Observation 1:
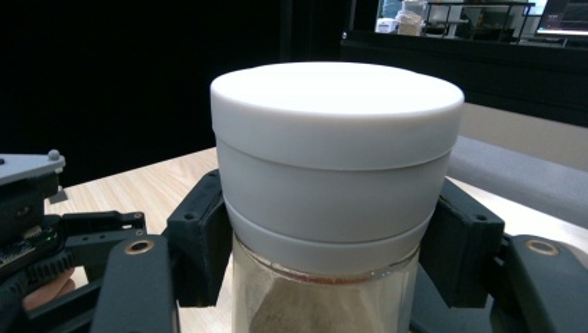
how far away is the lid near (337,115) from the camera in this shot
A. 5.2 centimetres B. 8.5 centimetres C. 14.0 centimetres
A.

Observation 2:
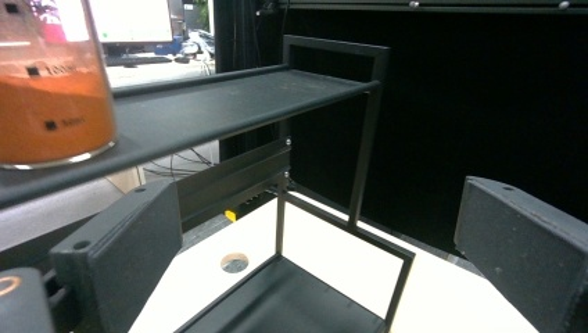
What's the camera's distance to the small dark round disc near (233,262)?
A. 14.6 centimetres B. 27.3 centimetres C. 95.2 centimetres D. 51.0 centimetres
D.

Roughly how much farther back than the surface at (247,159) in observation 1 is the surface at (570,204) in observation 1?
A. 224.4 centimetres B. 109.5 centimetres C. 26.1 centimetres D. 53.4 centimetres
B.

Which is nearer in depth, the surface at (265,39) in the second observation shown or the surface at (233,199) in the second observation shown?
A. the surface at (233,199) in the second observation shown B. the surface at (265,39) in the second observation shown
A.

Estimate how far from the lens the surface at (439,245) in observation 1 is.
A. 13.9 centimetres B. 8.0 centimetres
B.

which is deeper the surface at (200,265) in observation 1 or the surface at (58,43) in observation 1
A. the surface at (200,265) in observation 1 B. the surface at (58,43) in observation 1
B.

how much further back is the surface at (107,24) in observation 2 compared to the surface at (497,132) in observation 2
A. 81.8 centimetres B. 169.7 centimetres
A.

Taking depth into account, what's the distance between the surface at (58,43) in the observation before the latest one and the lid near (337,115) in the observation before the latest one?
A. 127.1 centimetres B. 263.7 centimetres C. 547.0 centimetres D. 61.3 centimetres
A.

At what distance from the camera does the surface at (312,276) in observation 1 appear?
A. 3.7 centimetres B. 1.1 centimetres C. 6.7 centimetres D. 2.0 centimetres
C.

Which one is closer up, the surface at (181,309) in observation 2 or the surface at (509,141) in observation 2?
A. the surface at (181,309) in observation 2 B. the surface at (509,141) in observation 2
A.

